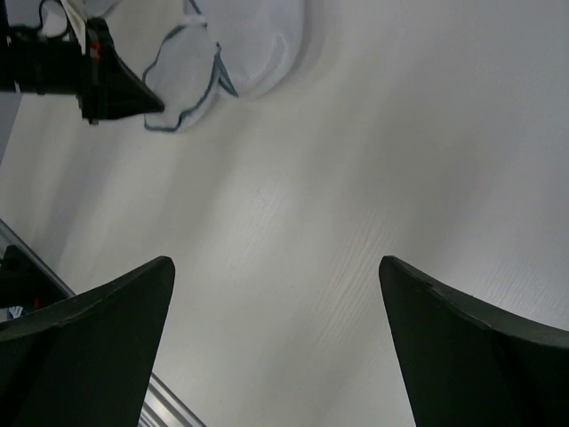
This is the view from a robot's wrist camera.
Is the gripper going to be short of the laundry bag at (x=248, y=44) even after moving 9in in the direction it points? Yes or no? Answer: Yes.
What's the sideways correction so the jaws line up with the laundry bag at (x=248, y=44)? Answer: Left 1.6in.
